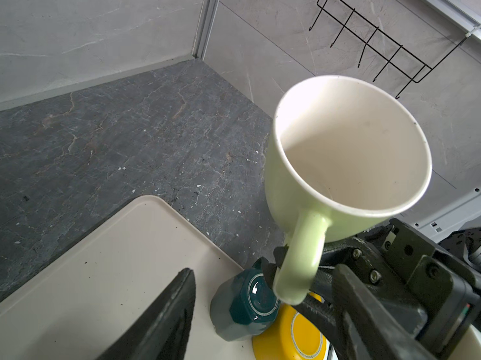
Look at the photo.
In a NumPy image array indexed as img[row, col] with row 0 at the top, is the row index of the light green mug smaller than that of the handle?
Yes.

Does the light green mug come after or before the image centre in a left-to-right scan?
After.

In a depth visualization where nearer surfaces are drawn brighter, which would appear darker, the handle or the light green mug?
The light green mug.

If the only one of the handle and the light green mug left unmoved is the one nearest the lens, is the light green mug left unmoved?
No.

